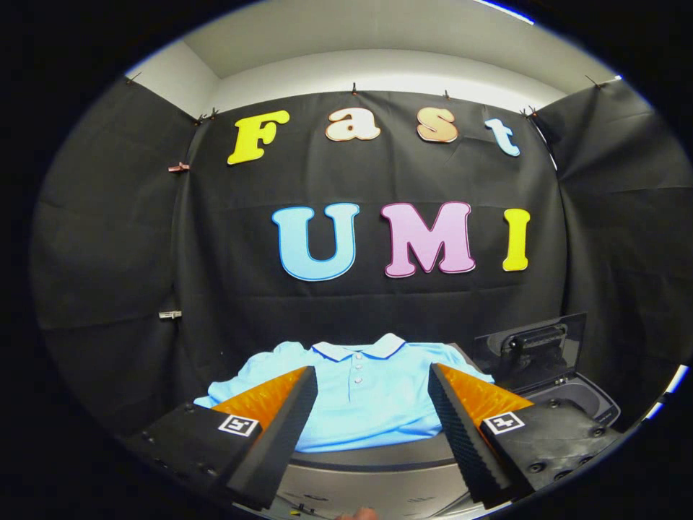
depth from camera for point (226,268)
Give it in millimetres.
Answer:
Depth: 860 millimetres.
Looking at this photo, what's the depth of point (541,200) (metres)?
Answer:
Roughly 0.776 metres from the viewpoint.
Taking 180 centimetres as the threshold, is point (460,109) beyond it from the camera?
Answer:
no
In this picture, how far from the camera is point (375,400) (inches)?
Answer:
Point (375,400) sits about 8.9 inches away.
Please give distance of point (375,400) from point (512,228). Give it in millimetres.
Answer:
939 millimetres
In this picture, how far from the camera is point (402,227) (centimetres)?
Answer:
About 82.9 centimetres from the camera.
